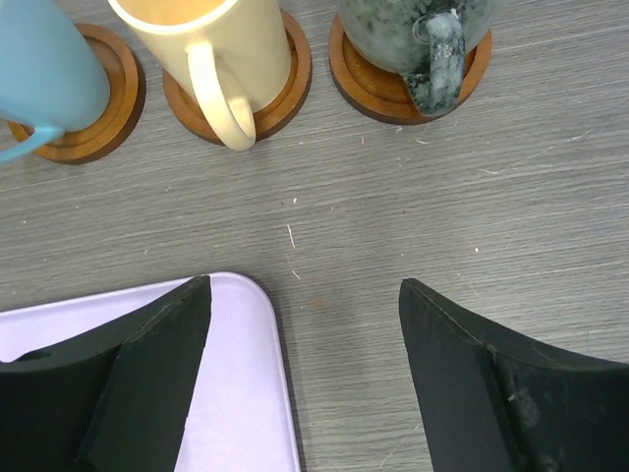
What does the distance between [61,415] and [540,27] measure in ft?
1.097

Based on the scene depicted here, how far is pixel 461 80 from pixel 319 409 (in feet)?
0.680

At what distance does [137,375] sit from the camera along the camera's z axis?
0.086 metres

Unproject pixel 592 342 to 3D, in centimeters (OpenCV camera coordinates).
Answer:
(17.3, 6.3, 23.4)

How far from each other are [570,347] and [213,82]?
0.843 feet

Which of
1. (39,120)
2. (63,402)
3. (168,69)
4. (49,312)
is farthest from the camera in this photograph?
(49,312)

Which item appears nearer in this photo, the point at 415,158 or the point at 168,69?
the point at 168,69

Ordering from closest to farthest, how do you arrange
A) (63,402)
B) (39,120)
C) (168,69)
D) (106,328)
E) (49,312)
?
(63,402)
(106,328)
(168,69)
(39,120)
(49,312)

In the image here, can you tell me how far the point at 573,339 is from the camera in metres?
0.235

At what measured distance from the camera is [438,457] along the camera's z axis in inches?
4.12

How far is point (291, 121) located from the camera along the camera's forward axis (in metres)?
0.276

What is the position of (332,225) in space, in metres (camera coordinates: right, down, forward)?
(0.016, -0.010, 0.262)

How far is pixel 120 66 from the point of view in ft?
0.942

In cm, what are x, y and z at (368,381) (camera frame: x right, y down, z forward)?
(3.8, 9.0, 24.6)

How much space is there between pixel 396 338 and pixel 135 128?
0.793 ft

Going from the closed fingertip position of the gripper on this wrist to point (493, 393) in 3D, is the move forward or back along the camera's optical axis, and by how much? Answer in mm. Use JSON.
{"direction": "back", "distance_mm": 77}

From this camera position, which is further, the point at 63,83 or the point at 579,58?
the point at 579,58

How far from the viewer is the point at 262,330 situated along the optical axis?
256 mm

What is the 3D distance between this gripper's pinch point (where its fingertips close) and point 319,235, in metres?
0.115

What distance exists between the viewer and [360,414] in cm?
24.4

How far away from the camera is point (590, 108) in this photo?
0.829 ft

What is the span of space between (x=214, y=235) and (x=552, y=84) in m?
0.253

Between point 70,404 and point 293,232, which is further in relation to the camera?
point 293,232

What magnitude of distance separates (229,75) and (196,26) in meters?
0.042

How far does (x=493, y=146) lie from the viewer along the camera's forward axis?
257 millimetres

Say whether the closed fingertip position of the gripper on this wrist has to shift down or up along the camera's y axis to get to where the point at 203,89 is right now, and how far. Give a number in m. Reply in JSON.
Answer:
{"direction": "up", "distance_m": 0.092}

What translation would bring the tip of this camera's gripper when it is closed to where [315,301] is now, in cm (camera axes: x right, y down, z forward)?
(0.7, 2.3, 10.7)
